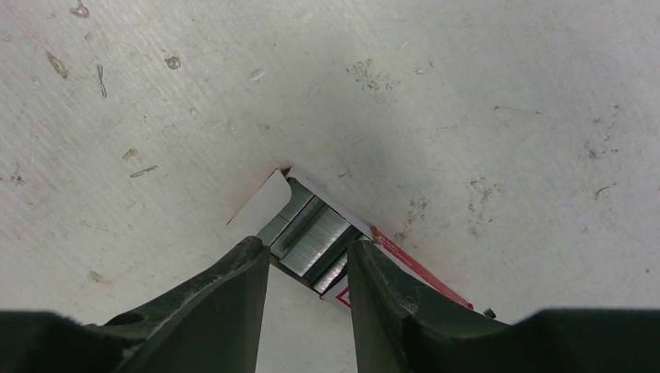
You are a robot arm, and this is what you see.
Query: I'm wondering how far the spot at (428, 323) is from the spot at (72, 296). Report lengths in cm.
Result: 18.8 centimeters.
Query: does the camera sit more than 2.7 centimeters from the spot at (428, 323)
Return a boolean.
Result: True
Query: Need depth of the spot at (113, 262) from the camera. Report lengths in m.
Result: 0.181 meters.
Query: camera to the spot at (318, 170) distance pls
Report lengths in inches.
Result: 6.8 inches.
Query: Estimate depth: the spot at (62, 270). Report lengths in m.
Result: 0.181 meters.
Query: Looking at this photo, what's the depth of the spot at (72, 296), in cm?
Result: 18.7 centimeters.
